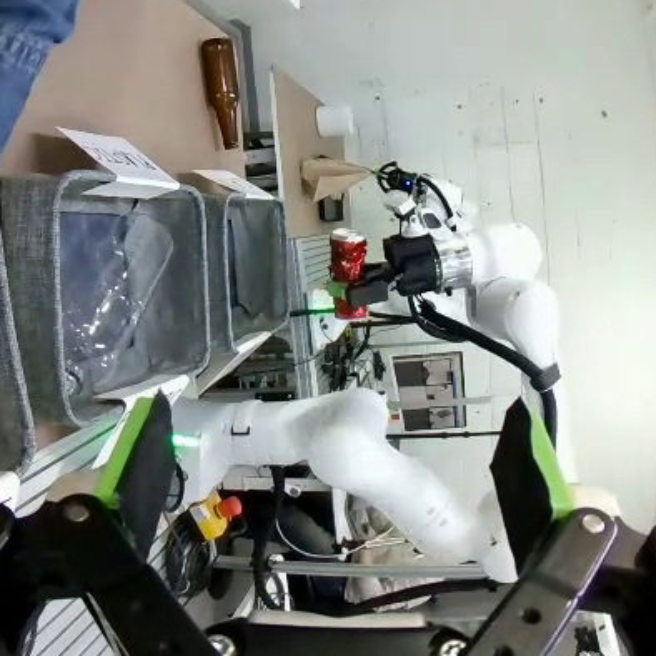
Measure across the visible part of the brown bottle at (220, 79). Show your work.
True size ≈ 19.7 cm
Edges: (215, 38), (230, 149)
Size in the image = sqrt((230 - 215)^2 + (149 - 38)^2) = 112 px
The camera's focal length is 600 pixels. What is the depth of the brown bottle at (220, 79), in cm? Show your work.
Distance = focal length * true size / size in the image = 600 * 19.7 / 112 = 105.5 cm
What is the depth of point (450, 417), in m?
2.760
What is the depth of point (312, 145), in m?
2.363
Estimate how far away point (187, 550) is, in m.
1.031
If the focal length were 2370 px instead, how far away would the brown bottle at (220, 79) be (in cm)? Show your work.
Distance = focal length * true size / size in the image = 2370 * 19.7 / 112 = 416.9 cm
